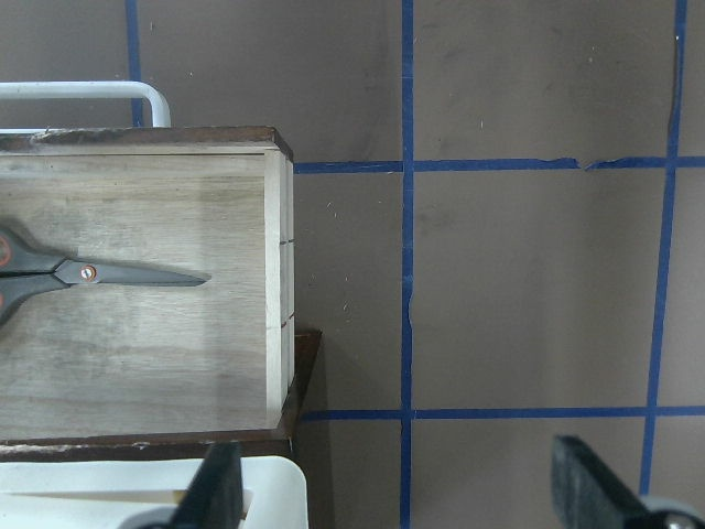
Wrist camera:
In its own frame, the gripper should go toward the white handle by 199 millimetres left and 151 millimetres up.
Laterally, the scissors lie away from the gripper tips by 240 millimetres left.
For the arm to point straight at the scissors, its up/down shift in the gripper's own frame is 33 millimetres up.
